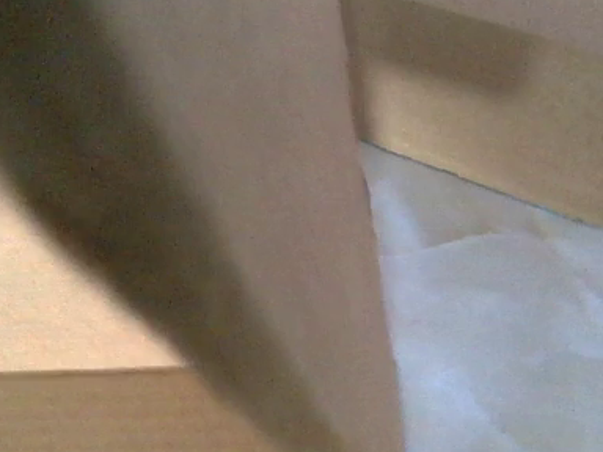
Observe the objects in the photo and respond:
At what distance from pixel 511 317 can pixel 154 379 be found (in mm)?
93

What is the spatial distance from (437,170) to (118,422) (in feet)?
0.364

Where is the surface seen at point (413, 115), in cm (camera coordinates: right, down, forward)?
(3.1, -3.0, 17.0)

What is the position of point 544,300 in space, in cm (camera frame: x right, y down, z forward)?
(6.1, 1.9, 15.2)

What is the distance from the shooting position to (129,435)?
0.153 m

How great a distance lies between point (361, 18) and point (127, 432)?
119mm

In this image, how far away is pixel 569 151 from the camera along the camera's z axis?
0.147 m

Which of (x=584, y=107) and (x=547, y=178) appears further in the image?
(x=547, y=178)

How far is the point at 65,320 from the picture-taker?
0.473ft

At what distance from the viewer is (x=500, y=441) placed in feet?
0.446

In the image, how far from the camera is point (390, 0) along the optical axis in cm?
14.8

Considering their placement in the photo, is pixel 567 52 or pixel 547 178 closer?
pixel 567 52

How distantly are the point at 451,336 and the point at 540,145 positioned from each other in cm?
5.2

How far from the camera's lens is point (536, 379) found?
0.142 metres

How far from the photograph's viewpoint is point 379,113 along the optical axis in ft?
0.582

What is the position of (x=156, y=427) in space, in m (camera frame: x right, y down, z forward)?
(-0.036, 0.051, 0.153)

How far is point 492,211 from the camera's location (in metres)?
0.169

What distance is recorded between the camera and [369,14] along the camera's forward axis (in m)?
0.154

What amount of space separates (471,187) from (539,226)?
2.2 centimetres

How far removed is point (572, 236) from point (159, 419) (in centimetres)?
11.7
